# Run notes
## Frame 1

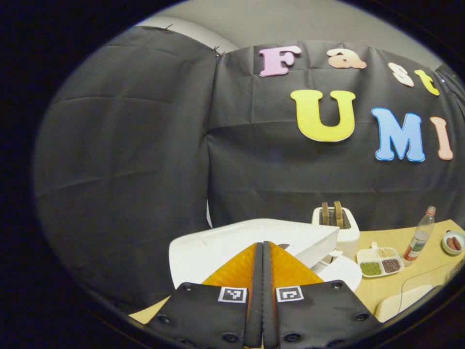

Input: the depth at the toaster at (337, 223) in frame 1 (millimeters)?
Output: roughly 350 mm
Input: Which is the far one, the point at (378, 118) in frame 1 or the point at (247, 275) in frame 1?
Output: the point at (378, 118) in frame 1
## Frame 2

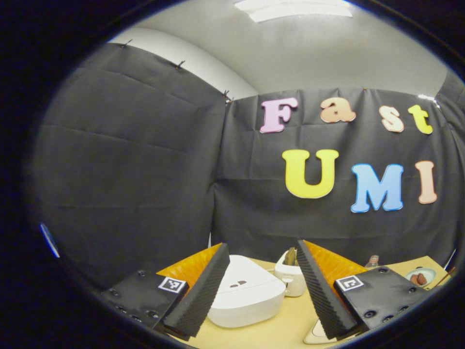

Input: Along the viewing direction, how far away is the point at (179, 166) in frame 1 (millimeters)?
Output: roughly 895 mm
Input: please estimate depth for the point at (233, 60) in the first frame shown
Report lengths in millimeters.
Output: roughly 917 mm
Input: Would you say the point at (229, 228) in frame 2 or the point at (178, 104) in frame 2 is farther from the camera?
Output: the point at (229, 228) in frame 2
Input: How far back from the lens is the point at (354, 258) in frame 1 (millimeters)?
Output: roughly 333 mm
